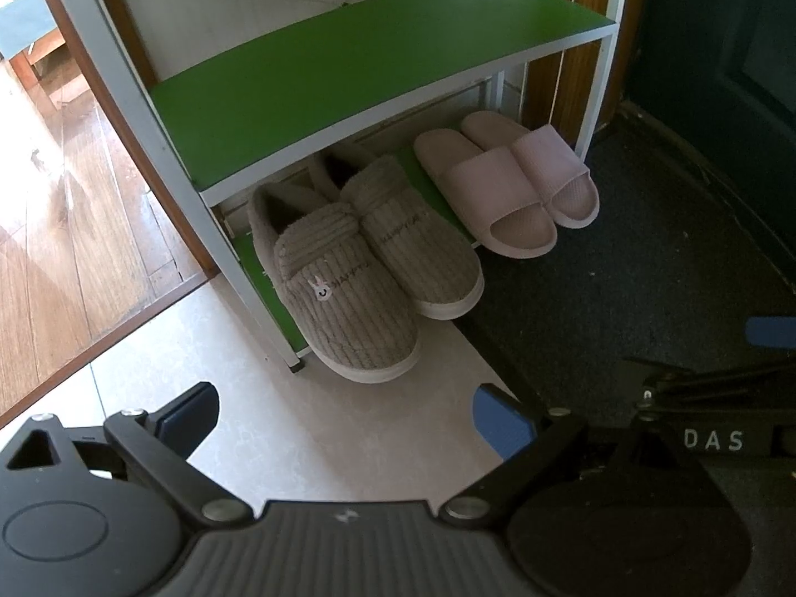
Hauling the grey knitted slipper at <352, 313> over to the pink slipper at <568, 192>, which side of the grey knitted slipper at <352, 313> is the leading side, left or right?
right
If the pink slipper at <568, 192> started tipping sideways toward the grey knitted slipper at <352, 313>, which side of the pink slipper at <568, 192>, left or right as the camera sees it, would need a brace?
left
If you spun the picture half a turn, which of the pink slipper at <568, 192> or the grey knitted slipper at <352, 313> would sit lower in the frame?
the pink slipper
